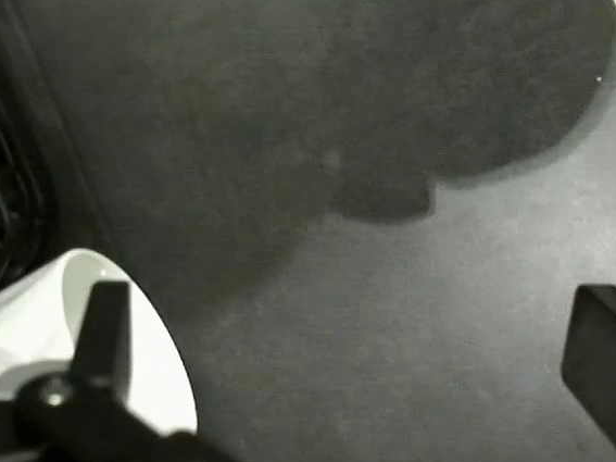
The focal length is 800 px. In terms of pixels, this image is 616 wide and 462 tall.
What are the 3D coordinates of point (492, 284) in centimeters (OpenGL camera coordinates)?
(6.9, -2.0, -31.5)

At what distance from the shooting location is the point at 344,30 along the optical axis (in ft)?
1.000

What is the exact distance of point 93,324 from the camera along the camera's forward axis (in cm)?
13.3

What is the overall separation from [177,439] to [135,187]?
23.5cm

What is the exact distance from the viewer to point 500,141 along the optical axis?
30.7cm

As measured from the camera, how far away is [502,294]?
1.033 feet

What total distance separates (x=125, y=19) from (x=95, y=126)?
0.045 m

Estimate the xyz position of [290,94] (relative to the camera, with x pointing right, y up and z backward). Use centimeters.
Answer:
(-0.7, 5.3, -31.0)

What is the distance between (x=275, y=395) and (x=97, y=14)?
17.0cm

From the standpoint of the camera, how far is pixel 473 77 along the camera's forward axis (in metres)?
0.304

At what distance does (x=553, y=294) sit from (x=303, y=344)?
9.6cm

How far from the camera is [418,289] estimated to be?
0.317 m

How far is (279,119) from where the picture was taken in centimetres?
31.2

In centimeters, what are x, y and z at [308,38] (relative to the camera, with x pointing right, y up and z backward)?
(-0.1, 7.4, -30.6)

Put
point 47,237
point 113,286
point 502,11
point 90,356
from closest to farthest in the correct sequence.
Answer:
point 90,356 → point 113,286 → point 502,11 → point 47,237

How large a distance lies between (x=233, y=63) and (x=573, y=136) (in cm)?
12.9

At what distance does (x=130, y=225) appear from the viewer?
322 millimetres

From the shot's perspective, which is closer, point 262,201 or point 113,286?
point 113,286

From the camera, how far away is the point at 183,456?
0.092m

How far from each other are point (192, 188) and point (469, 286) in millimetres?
114

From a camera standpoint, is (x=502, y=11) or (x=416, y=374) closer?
(x=502, y=11)

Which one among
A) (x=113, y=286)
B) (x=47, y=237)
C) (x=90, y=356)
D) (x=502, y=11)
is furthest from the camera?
(x=47, y=237)

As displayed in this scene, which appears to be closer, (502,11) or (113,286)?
(113,286)
